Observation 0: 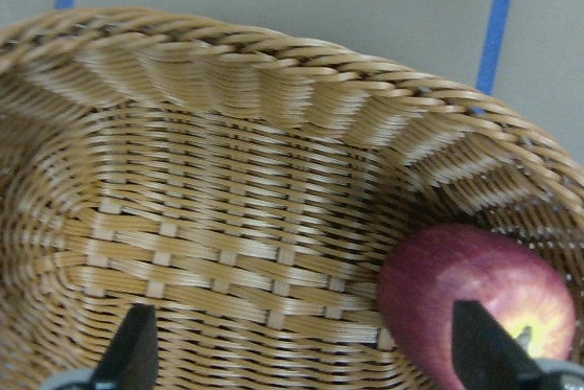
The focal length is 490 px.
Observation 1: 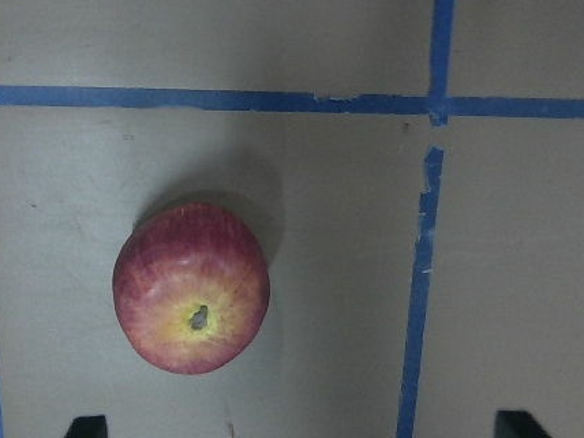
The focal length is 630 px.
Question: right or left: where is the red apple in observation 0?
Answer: right

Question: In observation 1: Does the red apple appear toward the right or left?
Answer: left

